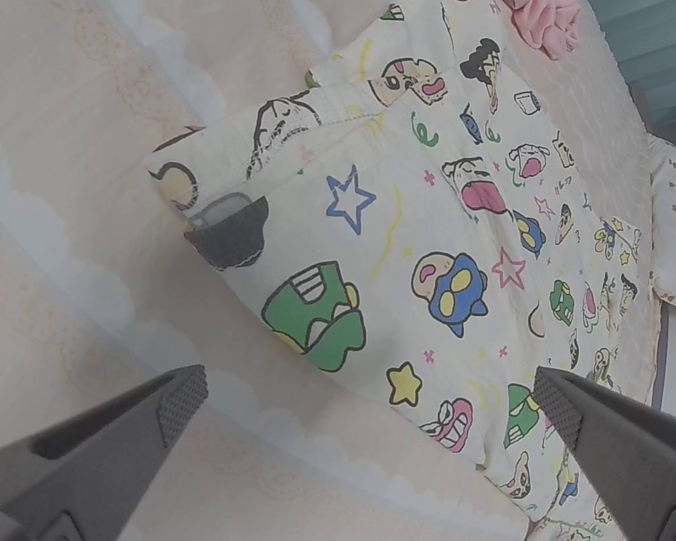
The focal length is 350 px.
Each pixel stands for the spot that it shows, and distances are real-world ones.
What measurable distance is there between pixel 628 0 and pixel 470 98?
4.913ft

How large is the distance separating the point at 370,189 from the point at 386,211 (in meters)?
0.013

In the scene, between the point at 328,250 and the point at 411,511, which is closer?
the point at 328,250

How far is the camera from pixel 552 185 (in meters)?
0.293

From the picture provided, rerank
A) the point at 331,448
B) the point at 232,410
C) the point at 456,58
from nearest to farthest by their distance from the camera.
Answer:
the point at 232,410 → the point at 331,448 → the point at 456,58

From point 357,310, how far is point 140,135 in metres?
0.110

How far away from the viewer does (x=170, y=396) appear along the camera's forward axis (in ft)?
0.267

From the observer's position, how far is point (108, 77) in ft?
0.327

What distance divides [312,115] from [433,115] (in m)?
0.077

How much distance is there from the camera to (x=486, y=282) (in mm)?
194

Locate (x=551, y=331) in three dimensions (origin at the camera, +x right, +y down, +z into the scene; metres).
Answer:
(0.197, 0.064, 0.293)

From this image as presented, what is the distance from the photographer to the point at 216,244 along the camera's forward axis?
0.358ft

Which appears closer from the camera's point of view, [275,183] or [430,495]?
[275,183]

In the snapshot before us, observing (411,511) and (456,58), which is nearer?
(411,511)

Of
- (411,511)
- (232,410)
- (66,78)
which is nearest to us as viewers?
(66,78)

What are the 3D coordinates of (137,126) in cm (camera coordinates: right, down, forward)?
(-7.3, -4.8, 10.8)

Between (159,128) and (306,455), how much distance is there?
14.5cm

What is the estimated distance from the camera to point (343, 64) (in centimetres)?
15.5

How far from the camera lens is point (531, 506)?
0.255m

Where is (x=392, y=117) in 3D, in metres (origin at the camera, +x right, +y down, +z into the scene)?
(0.026, -0.073, 0.154)

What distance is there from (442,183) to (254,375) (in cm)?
12.3

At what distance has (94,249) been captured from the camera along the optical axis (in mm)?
102

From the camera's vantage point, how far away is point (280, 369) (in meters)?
0.141
